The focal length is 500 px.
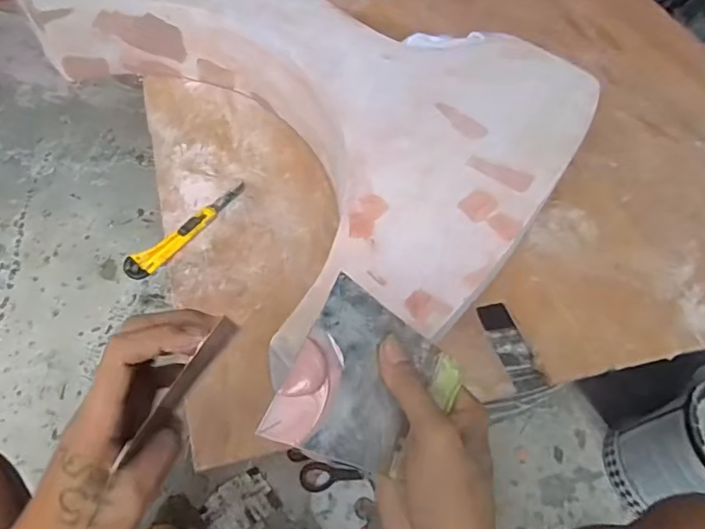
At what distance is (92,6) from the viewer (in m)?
0.723

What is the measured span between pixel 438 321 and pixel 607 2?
814mm

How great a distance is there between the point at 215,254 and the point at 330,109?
0.238 meters

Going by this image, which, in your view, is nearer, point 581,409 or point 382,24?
point 581,409

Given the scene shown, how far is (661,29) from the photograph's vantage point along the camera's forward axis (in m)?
0.946

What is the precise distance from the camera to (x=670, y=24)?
95.5 cm

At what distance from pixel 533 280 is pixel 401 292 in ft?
0.842

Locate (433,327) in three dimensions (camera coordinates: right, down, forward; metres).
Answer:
(0.070, 0.056, 0.474)

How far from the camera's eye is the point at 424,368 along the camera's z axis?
0.336m

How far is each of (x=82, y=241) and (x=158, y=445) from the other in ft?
2.672

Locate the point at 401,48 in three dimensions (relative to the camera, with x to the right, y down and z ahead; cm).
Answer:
(6.1, -28.9, 67.4)

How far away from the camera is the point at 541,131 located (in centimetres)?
61.4

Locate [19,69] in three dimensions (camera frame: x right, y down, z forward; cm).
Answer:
(-84.7, -49.6, 114.1)

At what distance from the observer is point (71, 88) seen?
1.147m

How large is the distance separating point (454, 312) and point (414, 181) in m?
0.155

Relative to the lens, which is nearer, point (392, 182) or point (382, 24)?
point (392, 182)

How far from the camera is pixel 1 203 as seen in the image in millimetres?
968

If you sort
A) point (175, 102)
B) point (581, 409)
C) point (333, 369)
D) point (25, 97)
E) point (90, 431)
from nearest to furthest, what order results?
point (90, 431), point (333, 369), point (175, 102), point (581, 409), point (25, 97)

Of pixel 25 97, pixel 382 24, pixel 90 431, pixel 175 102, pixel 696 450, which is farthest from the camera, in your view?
pixel 25 97

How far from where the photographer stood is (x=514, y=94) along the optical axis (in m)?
0.640

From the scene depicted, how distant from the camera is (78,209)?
0.984m

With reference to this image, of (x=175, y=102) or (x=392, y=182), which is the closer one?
(x=392, y=182)

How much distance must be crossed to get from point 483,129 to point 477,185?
0.084 m
